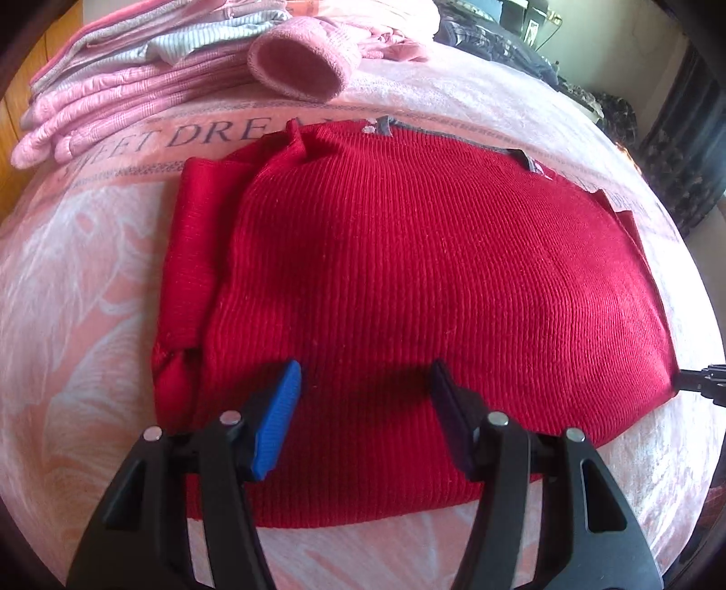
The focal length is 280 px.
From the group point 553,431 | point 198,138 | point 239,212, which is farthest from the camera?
point 198,138

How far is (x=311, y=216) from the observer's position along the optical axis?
13.9cm

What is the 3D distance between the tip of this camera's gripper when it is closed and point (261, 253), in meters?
0.079

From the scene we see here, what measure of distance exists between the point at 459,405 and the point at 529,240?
0.434ft

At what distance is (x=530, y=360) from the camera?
0.397 feet

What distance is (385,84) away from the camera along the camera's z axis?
1.002 feet

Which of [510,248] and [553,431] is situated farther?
[510,248]

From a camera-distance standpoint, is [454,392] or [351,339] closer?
[454,392]

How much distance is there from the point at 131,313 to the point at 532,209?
28.7cm

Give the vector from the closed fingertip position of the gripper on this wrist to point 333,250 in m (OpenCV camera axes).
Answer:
(-0.015, -0.057, 0.001)

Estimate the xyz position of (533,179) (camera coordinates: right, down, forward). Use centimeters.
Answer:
(17.3, -12.1, 22.7)

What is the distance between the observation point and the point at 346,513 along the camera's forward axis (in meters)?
0.086

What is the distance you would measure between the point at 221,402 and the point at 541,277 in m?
0.181

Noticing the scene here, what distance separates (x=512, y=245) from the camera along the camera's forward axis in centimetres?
15.3

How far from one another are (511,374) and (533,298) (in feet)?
0.150

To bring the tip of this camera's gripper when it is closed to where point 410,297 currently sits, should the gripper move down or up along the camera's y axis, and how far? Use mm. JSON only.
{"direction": "up", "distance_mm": 35}

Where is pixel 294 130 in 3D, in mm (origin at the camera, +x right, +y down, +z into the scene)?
(-54, -130, 183)

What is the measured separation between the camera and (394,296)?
4.88 inches

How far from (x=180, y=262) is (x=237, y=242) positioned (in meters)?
0.035

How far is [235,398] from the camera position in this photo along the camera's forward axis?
4.03 inches

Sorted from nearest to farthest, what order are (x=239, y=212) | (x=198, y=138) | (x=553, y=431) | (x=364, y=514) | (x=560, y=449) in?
(x=560, y=449)
(x=364, y=514)
(x=553, y=431)
(x=239, y=212)
(x=198, y=138)

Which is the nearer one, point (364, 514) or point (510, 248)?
point (364, 514)

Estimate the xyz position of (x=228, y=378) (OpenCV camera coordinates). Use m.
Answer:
(-0.059, 0.035, 0.106)

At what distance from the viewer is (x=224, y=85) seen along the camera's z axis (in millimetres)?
254

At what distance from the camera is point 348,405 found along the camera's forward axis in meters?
0.107

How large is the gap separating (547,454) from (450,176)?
0.186 metres

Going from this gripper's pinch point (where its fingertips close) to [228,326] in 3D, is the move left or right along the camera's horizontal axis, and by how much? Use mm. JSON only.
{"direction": "left", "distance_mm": 62}
